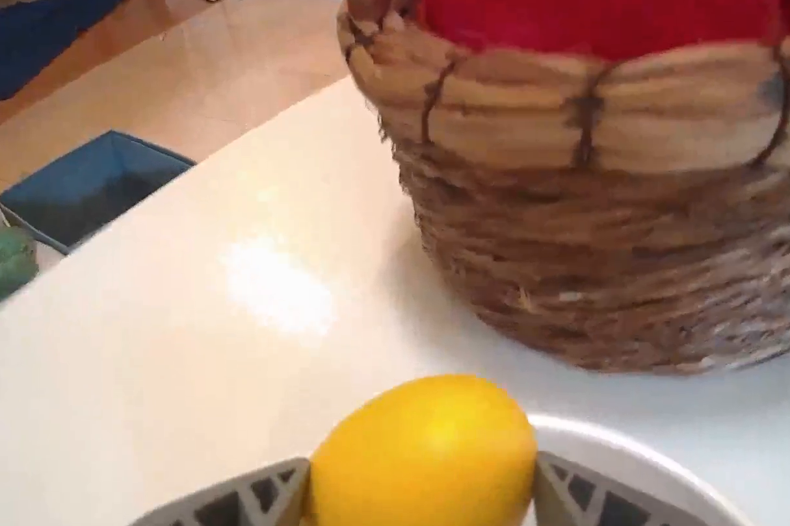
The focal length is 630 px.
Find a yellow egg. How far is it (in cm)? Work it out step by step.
Pixel: (421, 484)
Opposite edges: (310, 479), (524, 513)
Apparent span = sqrt((524 - 310)^2 + (513 - 479)^2) = 217 px
Actual span: about 4.1 cm
Depth = focal length * actual span / apparent span = 630 * 4.1 / 217 = 11.9 cm
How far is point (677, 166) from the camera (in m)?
0.147
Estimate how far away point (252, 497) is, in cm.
10.2
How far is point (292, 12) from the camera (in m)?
2.948
